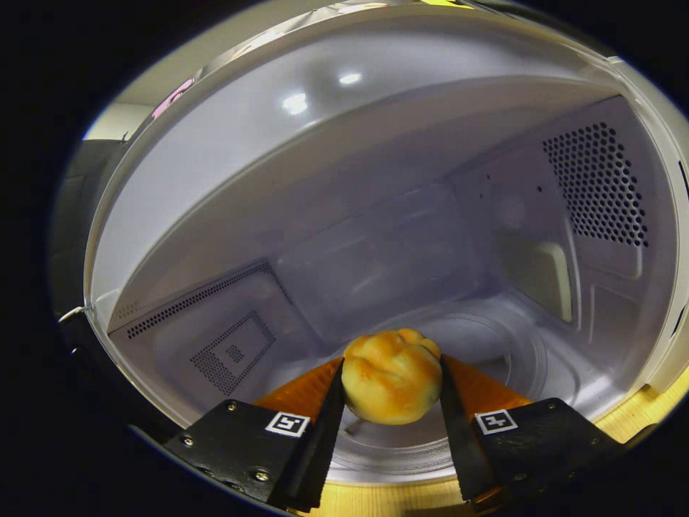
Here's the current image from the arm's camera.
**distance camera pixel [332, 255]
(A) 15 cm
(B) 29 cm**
(B)

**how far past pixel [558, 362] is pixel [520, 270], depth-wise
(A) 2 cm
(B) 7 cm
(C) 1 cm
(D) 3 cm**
(B)

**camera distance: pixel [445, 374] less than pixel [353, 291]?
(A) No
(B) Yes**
(B)

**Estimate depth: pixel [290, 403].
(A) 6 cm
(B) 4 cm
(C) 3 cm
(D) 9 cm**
(D)

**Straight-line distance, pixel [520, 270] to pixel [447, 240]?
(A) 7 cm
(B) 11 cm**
(B)

